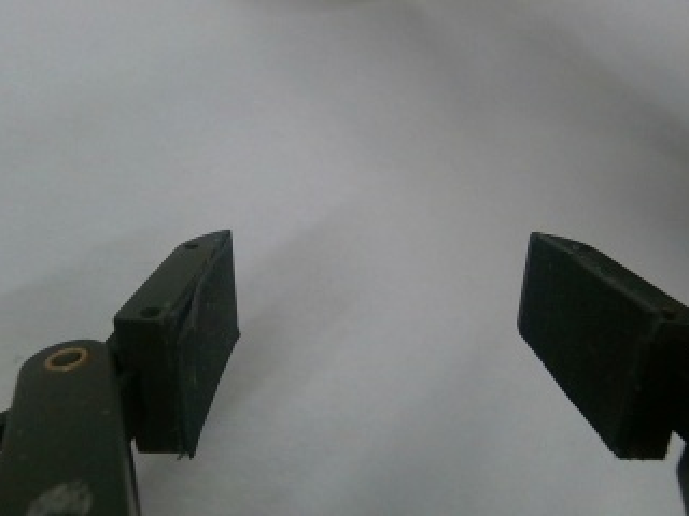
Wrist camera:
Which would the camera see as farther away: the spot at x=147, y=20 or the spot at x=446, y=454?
the spot at x=147, y=20
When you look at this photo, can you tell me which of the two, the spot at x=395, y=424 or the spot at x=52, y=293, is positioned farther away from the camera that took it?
the spot at x=395, y=424
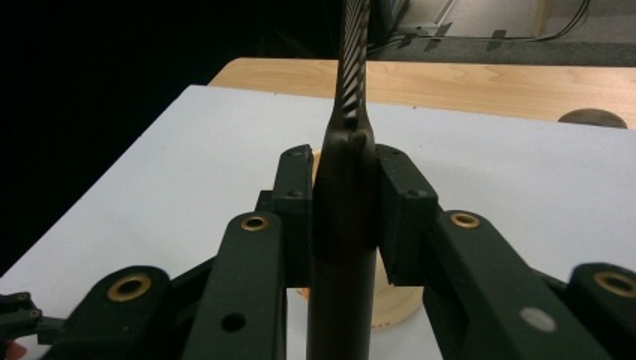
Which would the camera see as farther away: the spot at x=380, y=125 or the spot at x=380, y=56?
the spot at x=380, y=56
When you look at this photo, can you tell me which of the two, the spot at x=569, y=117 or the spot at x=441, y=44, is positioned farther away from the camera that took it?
the spot at x=441, y=44
